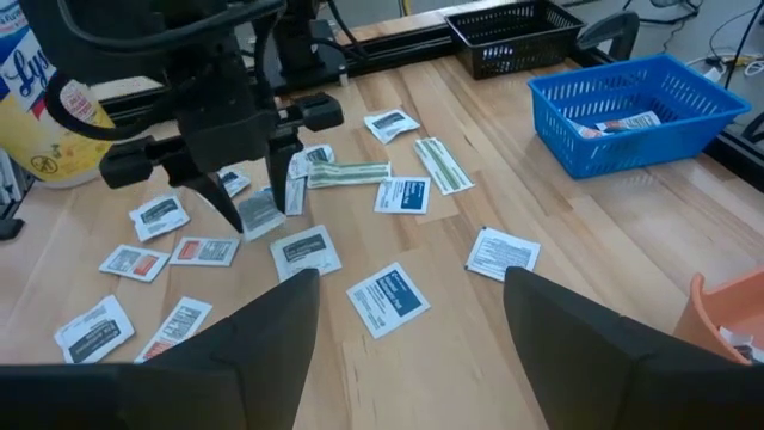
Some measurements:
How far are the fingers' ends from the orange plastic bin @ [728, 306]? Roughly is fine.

25 centimetres.

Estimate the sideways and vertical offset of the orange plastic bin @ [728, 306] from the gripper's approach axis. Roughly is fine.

Right: 21 centimetres / down: 8 centimetres.

